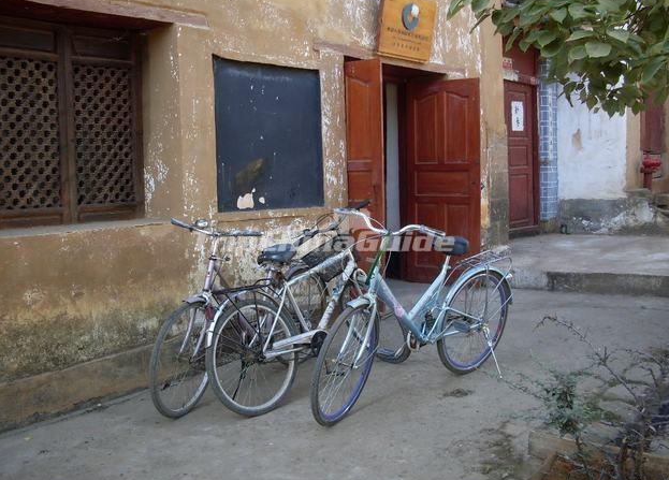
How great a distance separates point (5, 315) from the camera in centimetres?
419

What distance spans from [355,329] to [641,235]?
7.44 meters

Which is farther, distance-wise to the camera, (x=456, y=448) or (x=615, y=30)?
(x=456, y=448)

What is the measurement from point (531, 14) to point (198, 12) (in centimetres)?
287

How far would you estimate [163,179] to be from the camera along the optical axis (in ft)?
17.1

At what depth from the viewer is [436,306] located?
15.6 ft

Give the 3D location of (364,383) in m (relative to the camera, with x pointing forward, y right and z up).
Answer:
(4.39, 0.18, -0.85)

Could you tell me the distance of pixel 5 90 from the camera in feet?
14.9

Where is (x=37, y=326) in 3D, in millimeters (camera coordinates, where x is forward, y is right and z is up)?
(4341, -1752, -512)

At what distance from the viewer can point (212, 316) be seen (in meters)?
4.25

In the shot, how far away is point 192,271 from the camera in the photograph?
5227 millimetres

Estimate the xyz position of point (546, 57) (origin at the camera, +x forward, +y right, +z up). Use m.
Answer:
(3.03, 0.86, 0.75)

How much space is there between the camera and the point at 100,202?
509 centimetres

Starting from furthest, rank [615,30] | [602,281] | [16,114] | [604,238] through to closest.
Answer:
[604,238] > [602,281] > [16,114] > [615,30]

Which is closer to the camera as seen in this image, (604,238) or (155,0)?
(155,0)

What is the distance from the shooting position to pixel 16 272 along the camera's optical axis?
4.23 m

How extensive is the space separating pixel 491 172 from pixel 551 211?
285 cm

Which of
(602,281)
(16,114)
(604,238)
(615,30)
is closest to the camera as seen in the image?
(615,30)

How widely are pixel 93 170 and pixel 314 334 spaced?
193cm

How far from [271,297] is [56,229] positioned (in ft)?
4.68

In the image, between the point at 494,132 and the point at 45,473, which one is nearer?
the point at 45,473

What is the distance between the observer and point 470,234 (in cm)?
750

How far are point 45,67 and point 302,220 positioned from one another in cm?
229
